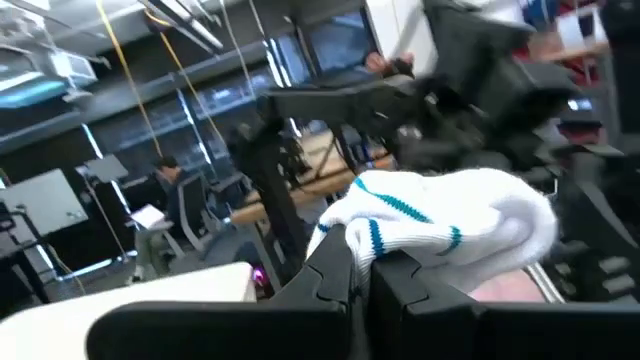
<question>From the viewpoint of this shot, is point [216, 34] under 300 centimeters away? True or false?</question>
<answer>False.</answer>
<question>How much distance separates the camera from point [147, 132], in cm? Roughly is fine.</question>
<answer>About 426 centimeters.</answer>
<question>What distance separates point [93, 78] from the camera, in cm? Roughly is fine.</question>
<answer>About 424 centimeters.</answer>
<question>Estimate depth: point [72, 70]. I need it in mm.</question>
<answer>About 4125 millimeters.</answer>
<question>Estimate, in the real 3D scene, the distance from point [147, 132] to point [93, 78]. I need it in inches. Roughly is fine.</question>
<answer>About 40 inches.</answer>
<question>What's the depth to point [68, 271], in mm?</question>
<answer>About 3554 millimeters.</answer>
